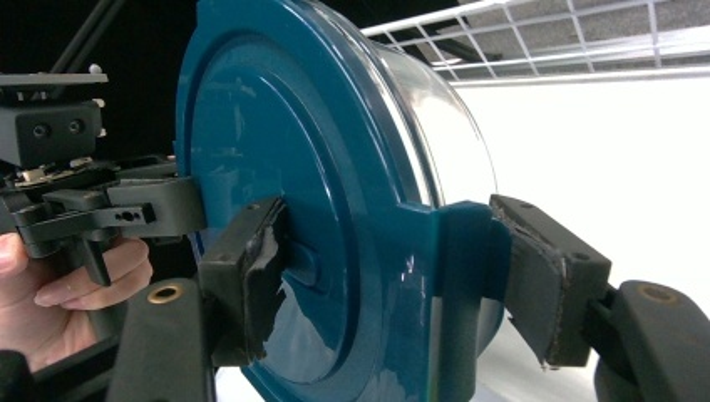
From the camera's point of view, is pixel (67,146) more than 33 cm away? no
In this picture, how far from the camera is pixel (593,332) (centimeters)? 6.5
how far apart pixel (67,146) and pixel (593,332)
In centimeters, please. 26.5
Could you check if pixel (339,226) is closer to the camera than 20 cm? yes
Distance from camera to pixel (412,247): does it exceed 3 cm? yes
